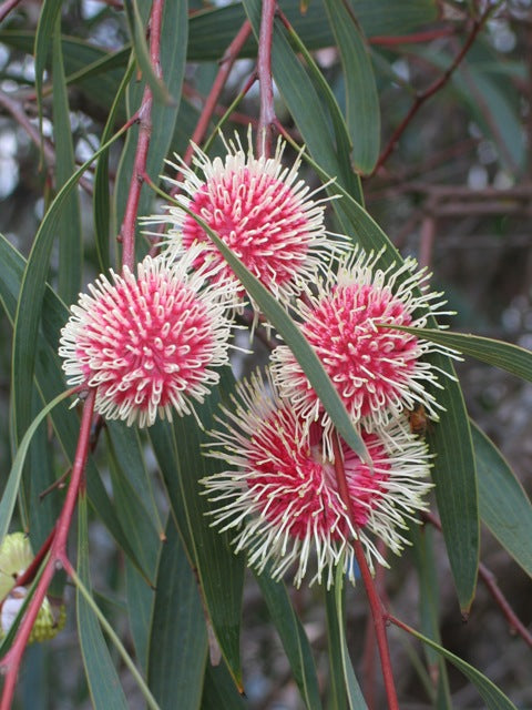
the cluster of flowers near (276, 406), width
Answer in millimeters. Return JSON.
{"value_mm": 116}

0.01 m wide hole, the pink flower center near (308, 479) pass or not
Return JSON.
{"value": false}

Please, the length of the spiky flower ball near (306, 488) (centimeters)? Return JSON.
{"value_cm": 6}

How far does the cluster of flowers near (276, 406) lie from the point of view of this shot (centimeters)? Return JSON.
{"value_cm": 37}

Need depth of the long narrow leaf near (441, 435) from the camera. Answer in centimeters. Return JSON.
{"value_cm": 38}

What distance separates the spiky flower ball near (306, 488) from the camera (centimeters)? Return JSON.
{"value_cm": 35}

